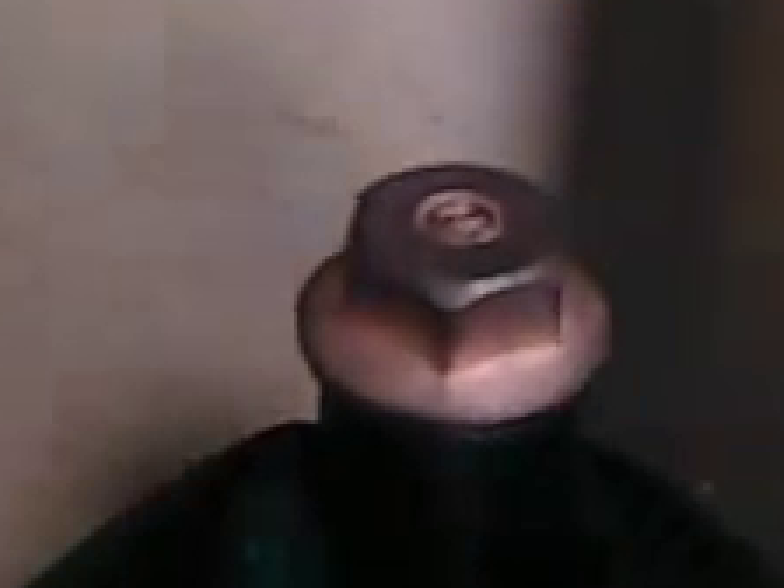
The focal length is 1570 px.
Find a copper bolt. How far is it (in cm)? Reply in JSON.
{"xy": [456, 316], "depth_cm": 11.6}
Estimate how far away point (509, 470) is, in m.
0.12
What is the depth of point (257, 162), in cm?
17.9
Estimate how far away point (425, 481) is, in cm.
12.2
